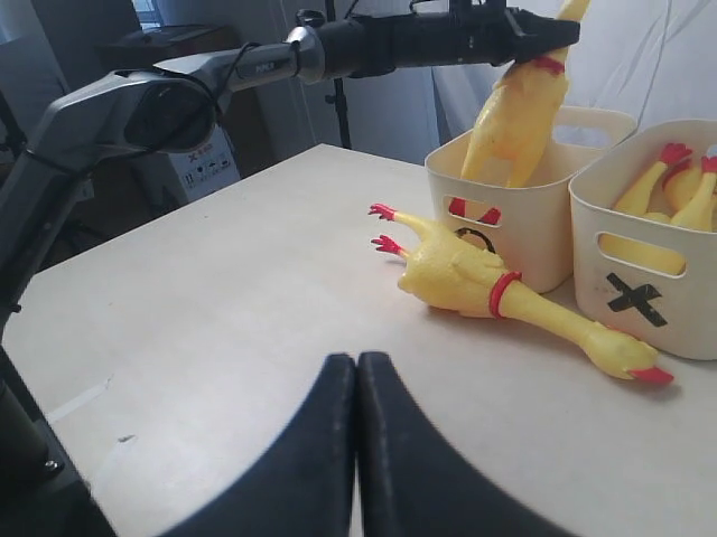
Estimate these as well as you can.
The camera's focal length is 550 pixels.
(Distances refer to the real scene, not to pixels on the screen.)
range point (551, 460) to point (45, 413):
522mm.
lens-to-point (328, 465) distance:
75mm.
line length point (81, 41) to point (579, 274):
2305mm.
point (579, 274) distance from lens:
562mm.
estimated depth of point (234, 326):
686mm.
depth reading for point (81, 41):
2240mm.
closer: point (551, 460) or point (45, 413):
Point (551, 460).
